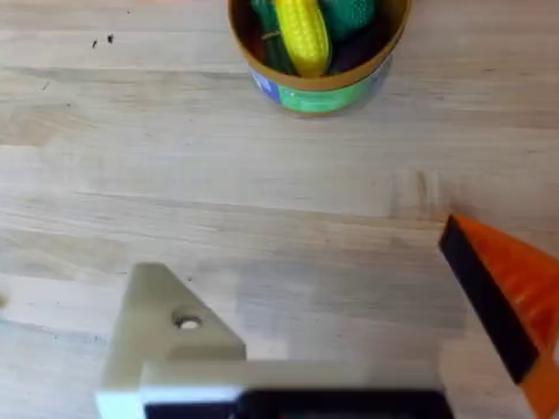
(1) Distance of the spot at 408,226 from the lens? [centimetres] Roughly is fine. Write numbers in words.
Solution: Thirty-nine centimetres
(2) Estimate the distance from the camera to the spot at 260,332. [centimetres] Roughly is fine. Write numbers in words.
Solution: Thirty-eight centimetres
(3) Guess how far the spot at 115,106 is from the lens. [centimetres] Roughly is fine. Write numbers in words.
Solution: Forty-four centimetres
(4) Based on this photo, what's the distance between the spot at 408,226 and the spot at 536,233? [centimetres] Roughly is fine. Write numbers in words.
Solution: Ten centimetres
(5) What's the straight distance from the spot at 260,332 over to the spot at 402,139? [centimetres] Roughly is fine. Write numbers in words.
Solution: Twenty-two centimetres
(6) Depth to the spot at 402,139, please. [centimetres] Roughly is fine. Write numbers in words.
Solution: Forty centimetres
